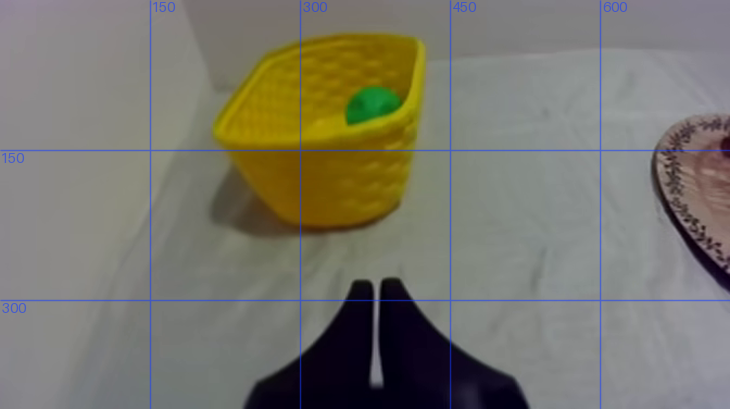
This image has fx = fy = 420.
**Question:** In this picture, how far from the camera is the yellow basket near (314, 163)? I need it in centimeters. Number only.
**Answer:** 34.3

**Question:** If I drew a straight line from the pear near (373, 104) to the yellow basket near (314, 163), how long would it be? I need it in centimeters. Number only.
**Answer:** 15.5

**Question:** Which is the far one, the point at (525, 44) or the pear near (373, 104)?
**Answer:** point at (525, 44)

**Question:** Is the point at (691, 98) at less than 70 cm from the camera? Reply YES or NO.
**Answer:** YES

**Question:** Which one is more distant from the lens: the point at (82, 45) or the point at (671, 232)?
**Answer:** point at (82, 45)

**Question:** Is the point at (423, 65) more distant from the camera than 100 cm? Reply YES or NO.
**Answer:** NO

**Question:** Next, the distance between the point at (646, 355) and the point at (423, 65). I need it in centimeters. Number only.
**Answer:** 33.2

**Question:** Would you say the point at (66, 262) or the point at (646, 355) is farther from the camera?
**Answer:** point at (66, 262)

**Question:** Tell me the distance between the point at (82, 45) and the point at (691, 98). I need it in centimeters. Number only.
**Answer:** 82.0

